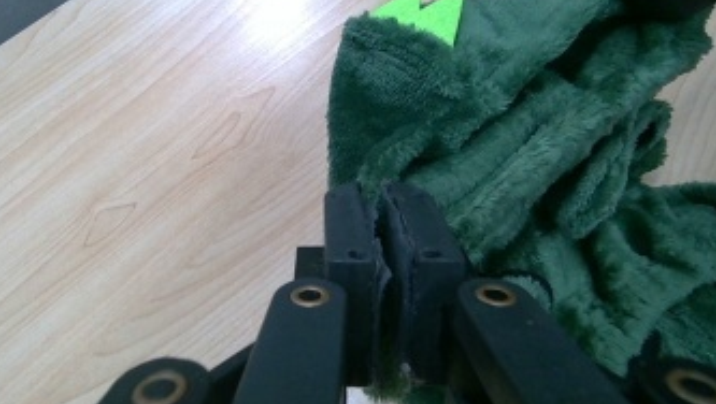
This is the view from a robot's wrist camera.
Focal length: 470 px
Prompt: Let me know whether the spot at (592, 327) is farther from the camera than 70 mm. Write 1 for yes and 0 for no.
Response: 1

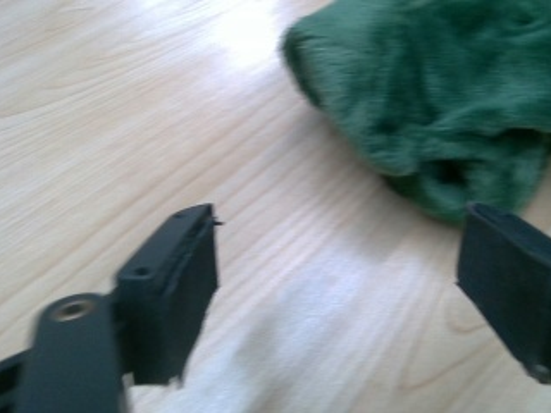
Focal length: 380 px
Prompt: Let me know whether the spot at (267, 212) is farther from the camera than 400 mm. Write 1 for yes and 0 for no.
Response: 0

